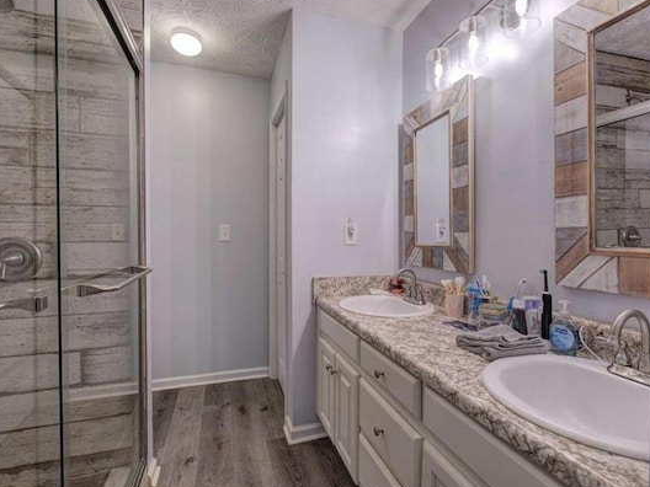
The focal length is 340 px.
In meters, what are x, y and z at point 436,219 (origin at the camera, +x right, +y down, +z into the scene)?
(0.57, -0.12, 1.75)

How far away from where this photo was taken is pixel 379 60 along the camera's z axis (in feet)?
6.73

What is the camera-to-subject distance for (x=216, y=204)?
8.75 feet

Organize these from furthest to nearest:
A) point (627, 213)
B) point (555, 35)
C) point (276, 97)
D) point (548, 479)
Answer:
point (276, 97), point (555, 35), point (627, 213), point (548, 479)

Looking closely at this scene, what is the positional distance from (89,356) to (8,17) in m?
1.19

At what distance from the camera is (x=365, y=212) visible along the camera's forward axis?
2.04m

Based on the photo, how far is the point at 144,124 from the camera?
1.62 meters

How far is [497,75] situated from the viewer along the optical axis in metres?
1.38

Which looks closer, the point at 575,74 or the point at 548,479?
the point at 548,479

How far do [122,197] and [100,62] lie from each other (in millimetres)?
540

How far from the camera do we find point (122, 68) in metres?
1.48

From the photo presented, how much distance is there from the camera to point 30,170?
1186 mm

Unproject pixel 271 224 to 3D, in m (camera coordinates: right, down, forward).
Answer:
(-0.42, -0.15, 2.73)

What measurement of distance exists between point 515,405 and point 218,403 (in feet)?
7.05

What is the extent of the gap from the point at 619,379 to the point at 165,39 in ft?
9.15

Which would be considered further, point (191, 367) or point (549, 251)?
point (191, 367)

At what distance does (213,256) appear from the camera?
2669 mm

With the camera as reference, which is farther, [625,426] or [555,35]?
[555,35]

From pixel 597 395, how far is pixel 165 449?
198 cm

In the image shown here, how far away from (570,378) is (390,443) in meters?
0.55

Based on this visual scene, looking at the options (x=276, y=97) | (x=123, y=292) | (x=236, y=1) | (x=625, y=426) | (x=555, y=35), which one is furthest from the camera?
(x=276, y=97)

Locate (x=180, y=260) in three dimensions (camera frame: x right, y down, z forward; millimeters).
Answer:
(-1086, 125, 2593)

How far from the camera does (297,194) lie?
1.90 meters
